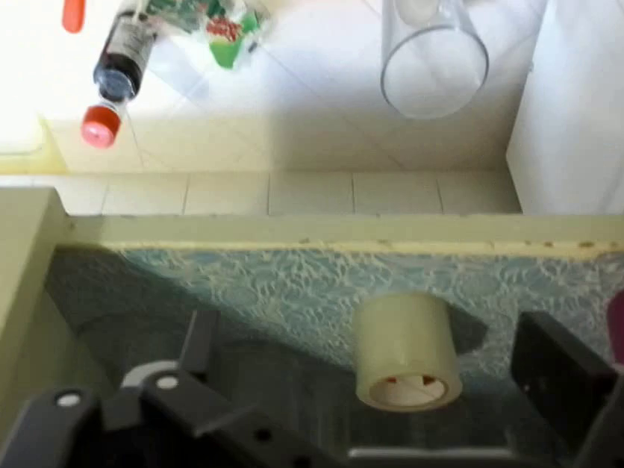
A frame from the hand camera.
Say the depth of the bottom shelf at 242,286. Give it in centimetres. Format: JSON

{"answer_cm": 31.6}

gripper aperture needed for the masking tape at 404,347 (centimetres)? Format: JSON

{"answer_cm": 5.8}

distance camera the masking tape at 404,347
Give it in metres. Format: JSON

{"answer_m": 0.305}

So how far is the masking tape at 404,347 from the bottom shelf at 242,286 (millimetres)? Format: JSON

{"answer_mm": 97}

